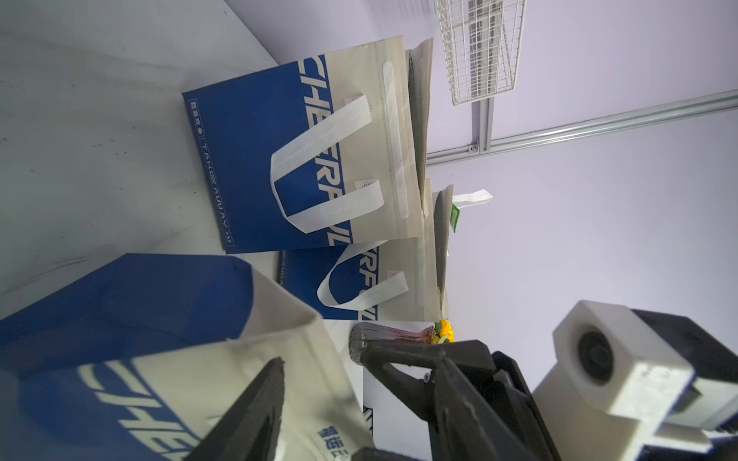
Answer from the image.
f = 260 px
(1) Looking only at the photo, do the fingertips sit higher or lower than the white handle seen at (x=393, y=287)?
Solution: lower
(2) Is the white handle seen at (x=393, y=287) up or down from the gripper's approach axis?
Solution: down
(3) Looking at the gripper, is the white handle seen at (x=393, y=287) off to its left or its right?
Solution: right
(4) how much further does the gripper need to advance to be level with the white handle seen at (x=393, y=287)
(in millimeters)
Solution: 223 mm
